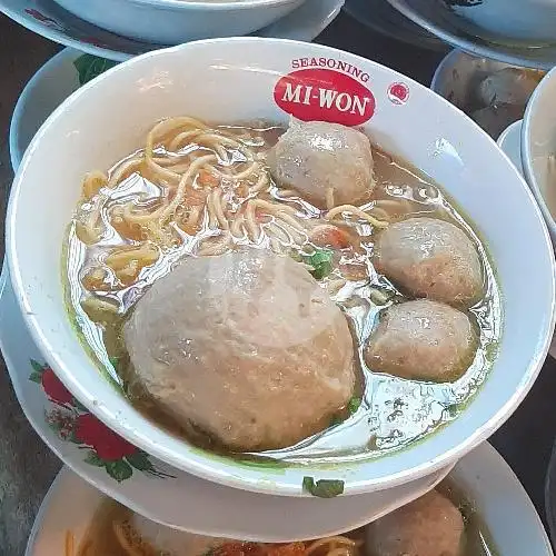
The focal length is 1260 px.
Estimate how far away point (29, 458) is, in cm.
54.1
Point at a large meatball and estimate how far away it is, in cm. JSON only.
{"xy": [242, 348], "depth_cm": 41.1}
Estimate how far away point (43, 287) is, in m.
0.42
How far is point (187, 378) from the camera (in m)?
0.41
